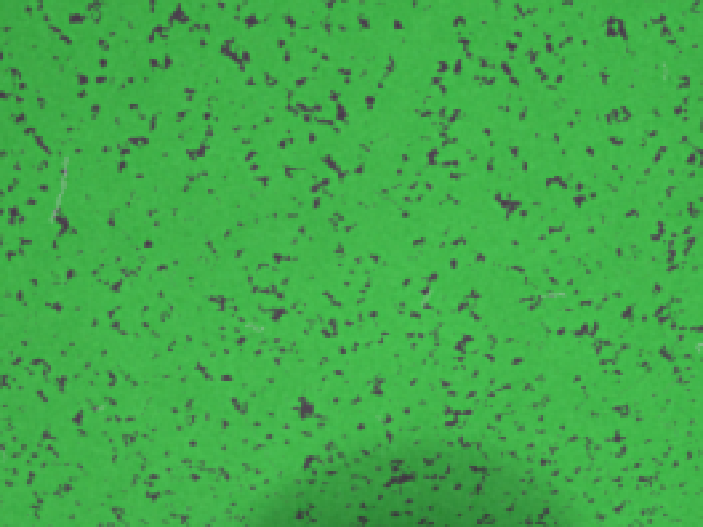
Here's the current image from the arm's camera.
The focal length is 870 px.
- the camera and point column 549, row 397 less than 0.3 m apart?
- Yes
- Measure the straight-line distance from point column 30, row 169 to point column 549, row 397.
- 0.156 m
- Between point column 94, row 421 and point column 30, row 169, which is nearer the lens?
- Point column 30, row 169
